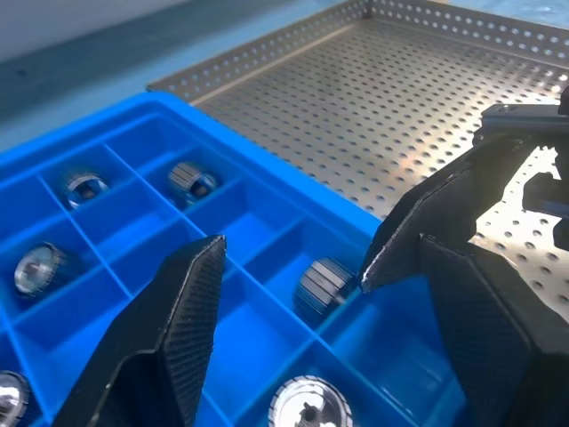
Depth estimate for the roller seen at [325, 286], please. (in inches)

I'd say 7.3 inches.

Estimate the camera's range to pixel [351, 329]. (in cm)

Maybe 19.6 centimetres.

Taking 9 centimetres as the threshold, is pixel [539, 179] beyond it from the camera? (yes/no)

Yes.

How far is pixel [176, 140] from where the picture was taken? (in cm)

About 29.0 centimetres.

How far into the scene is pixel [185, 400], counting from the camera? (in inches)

2.7 inches or so.

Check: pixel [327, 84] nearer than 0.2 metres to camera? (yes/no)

No.

